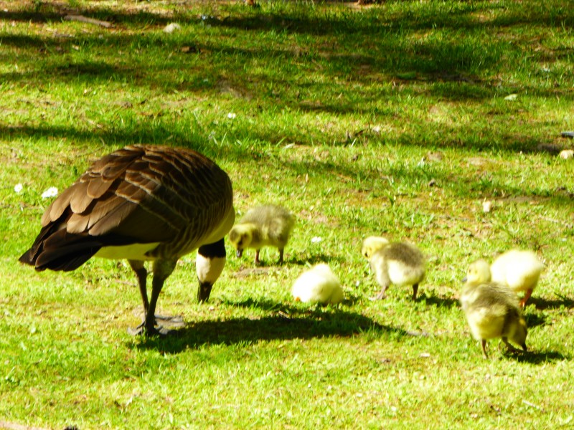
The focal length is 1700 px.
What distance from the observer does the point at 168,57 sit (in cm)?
2323

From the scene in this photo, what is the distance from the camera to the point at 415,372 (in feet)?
36.1

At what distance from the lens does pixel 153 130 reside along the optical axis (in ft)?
64.5

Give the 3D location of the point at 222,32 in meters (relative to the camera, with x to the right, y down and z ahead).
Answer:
(-0.94, -2.66, 24.84)

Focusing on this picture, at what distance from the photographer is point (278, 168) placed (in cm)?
1862

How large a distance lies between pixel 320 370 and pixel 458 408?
1.18 m

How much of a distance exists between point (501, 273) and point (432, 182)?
4.91 m

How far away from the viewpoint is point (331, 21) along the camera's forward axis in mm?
25922

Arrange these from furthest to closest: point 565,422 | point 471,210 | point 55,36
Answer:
point 55,36
point 471,210
point 565,422

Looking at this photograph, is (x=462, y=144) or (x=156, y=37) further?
(x=156, y=37)

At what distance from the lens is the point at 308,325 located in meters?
12.5

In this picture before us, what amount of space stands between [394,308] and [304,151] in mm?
6408

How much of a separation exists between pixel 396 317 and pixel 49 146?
23.6 feet

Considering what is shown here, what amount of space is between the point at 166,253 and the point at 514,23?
15015 mm

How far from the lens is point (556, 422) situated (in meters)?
9.73

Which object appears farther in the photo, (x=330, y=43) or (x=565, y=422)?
(x=330, y=43)

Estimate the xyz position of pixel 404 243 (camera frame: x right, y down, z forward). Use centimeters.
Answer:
(92, 22, 1333)

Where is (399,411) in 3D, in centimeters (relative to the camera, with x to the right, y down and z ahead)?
(65, 114, 991)

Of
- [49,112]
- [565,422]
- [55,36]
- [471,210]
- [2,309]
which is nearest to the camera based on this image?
[565,422]

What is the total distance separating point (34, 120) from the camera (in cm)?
2012

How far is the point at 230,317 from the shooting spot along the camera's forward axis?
12664mm

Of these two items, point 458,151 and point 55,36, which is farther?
point 55,36

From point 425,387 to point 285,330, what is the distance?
1.96 m
